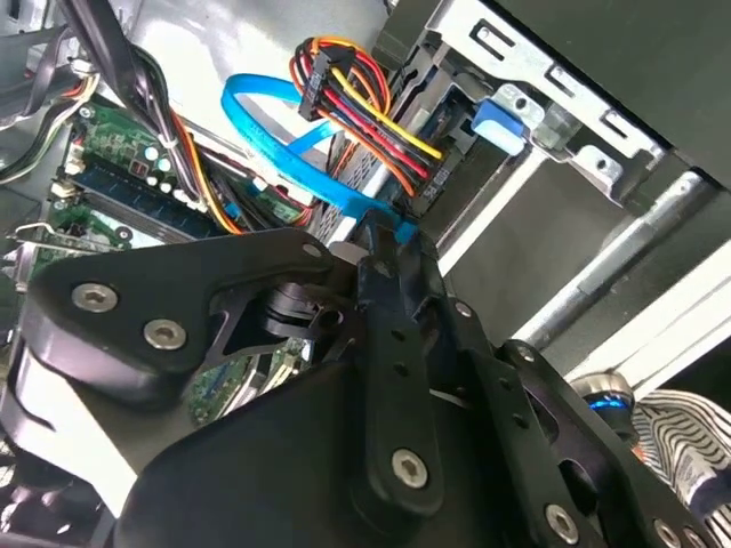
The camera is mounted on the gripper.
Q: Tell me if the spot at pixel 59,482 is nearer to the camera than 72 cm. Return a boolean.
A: True
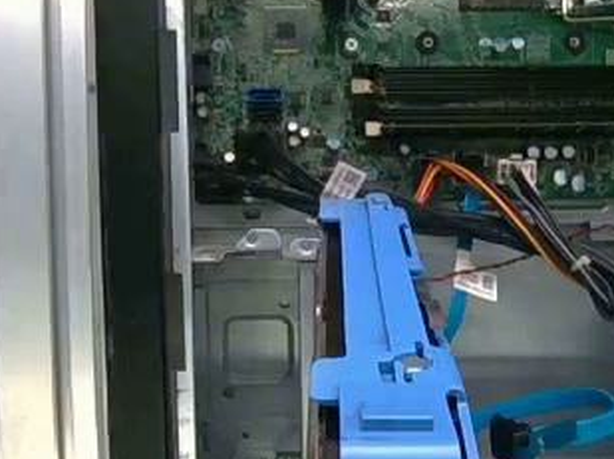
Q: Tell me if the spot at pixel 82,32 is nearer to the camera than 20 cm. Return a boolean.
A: False
